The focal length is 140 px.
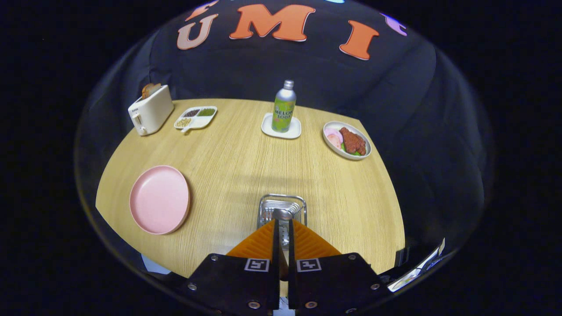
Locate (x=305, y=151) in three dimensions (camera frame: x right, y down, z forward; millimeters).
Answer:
(66, -45, 441)

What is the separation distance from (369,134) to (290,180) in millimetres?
686

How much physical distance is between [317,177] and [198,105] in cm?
64.3

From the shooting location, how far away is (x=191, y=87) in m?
0.602

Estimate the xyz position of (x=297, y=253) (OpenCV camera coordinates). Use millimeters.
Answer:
(9, 72, 82)

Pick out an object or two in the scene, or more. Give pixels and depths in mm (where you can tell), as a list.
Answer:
- white coaster [287,134]: 476 mm
- white toaster [150,109]
- wire cutlery holder [302,202]
- green soda bottle [284,107]: 393 mm
- pink plate [160,199]
- spoon [283,214]

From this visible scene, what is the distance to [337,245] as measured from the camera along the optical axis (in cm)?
26.1

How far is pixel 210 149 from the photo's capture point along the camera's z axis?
394 mm

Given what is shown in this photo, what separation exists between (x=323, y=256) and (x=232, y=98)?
83.4 centimetres

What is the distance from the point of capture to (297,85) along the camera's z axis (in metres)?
0.591

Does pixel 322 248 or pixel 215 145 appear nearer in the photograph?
pixel 322 248

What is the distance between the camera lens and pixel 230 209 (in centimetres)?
29.0

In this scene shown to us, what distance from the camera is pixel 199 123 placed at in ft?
1.449

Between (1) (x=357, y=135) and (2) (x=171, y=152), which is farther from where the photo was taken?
(1) (x=357, y=135)

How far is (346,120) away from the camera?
62.3 cm

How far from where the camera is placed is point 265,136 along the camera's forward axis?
1.514ft

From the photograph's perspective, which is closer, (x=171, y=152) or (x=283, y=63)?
(x=171, y=152)

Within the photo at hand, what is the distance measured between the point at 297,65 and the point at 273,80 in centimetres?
14.7
